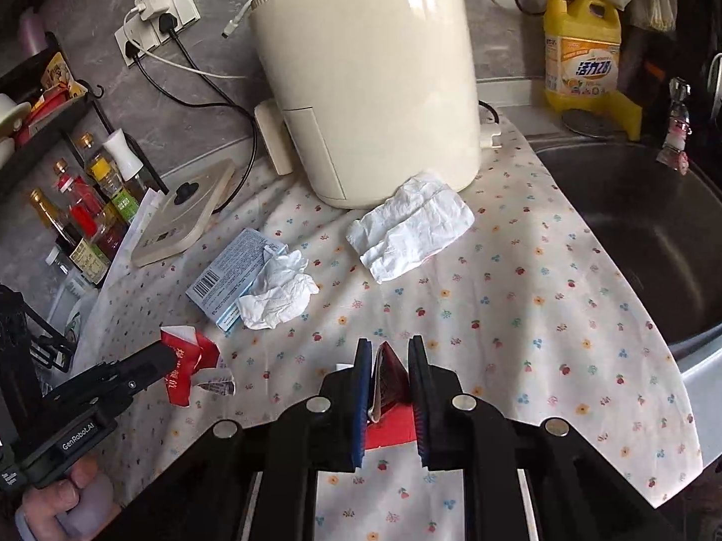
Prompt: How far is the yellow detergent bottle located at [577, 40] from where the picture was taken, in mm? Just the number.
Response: 303

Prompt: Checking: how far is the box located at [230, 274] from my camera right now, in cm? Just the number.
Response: 28.2

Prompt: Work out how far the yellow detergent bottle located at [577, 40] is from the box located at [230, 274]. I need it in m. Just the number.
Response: 0.572

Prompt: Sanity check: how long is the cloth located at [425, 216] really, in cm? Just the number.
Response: 11.1

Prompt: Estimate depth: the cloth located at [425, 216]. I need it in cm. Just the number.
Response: 29.1

